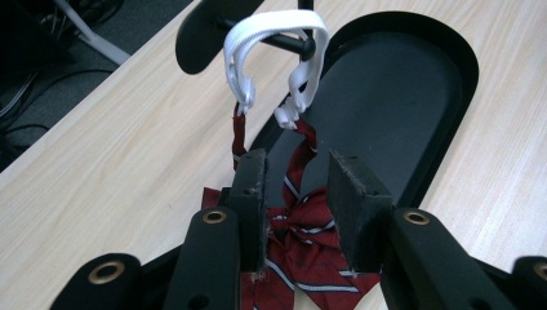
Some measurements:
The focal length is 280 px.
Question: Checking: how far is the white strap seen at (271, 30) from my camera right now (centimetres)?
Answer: 10.1 centimetres

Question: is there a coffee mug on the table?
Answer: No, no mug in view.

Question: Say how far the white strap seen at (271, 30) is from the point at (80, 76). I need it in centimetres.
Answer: 165.7 centimetres

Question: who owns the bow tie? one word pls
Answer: Unknown

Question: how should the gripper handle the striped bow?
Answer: Pinch it gently at the center knot so the fabric loops don't get crushed.

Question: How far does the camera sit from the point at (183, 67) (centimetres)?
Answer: 10.6 centimetres

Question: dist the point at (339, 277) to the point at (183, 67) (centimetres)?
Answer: 18.5 centimetres

